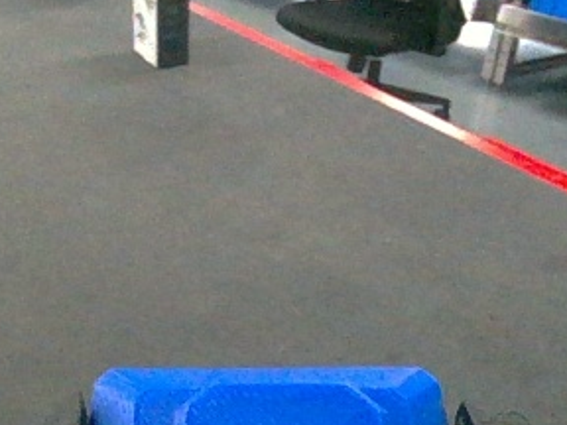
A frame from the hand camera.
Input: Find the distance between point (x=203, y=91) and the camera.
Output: 0.864 m.
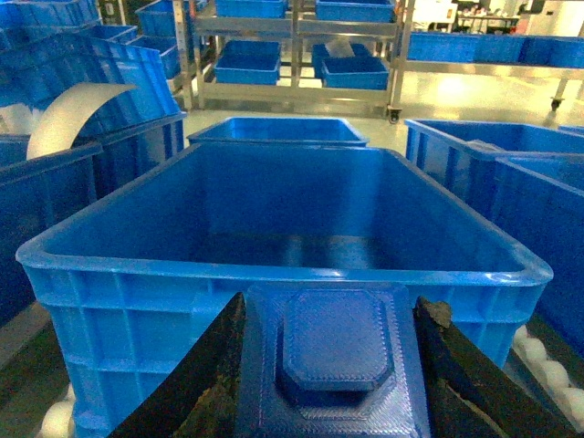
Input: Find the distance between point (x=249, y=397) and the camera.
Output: 0.072 m.
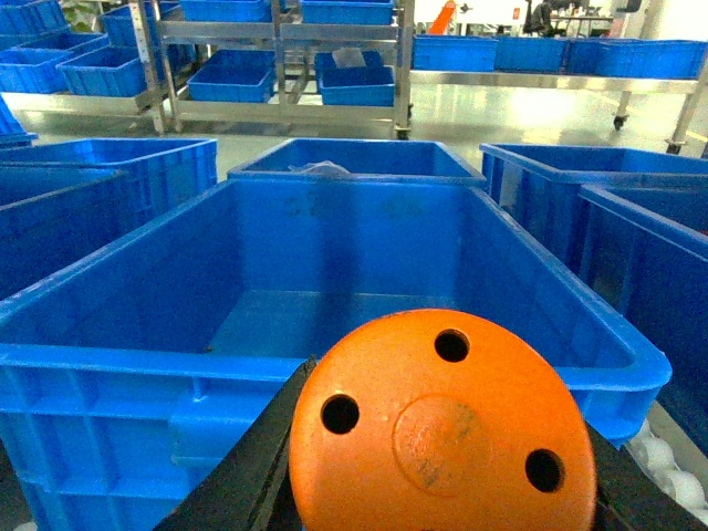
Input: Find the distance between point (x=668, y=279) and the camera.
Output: 0.405 m.
